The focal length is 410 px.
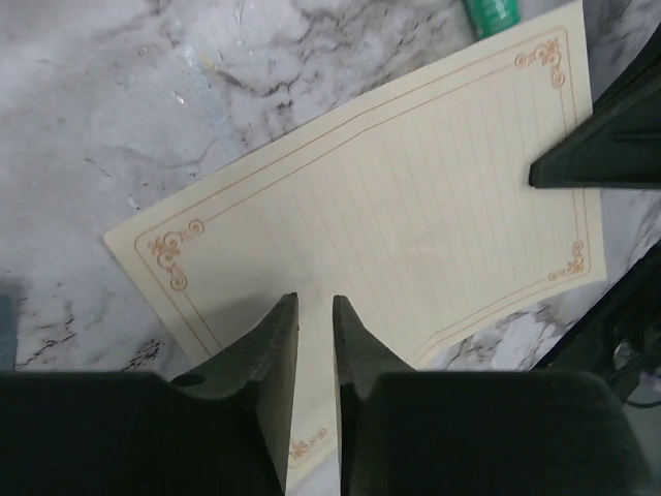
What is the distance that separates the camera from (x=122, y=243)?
131 mm

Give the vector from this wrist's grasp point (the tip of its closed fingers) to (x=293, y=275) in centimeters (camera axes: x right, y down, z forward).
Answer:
(-1.0, -1.0, 1.9)

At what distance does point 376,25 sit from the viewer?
0.163m

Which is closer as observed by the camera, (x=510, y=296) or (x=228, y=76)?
(x=228, y=76)

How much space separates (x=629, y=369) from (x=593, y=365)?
69 millimetres

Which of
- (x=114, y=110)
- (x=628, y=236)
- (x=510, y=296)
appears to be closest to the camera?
(x=114, y=110)

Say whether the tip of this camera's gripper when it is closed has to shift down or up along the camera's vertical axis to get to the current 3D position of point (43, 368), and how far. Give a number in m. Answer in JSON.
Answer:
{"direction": "down", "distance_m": 0.018}

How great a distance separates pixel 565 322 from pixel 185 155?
0.292 meters

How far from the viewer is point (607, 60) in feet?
0.841

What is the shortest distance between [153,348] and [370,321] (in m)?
0.098

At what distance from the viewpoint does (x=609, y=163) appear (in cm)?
18.9

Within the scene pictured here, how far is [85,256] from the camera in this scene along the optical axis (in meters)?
0.126

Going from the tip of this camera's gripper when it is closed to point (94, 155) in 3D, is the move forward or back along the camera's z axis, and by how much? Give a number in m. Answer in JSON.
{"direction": "back", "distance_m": 0.027}

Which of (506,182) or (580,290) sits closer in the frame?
(506,182)

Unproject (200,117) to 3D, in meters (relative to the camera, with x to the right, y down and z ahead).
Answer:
(-0.045, -0.046, 0.136)

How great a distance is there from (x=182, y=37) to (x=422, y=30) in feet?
0.341

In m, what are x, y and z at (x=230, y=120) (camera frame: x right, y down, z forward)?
(-0.036, -0.046, 0.141)

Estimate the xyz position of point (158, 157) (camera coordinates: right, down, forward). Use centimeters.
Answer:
(-5.7, -3.1, 13.2)

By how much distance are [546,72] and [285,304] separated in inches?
6.47

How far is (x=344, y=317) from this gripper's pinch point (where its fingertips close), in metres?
0.033

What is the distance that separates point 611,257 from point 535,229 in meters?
0.145

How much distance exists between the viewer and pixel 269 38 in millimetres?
142

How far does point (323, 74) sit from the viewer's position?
0.512ft

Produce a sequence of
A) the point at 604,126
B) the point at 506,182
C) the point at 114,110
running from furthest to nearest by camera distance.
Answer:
the point at 506,182 > the point at 604,126 > the point at 114,110

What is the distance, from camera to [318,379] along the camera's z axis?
187 mm

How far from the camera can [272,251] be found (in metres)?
0.160

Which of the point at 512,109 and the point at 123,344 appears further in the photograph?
the point at 512,109
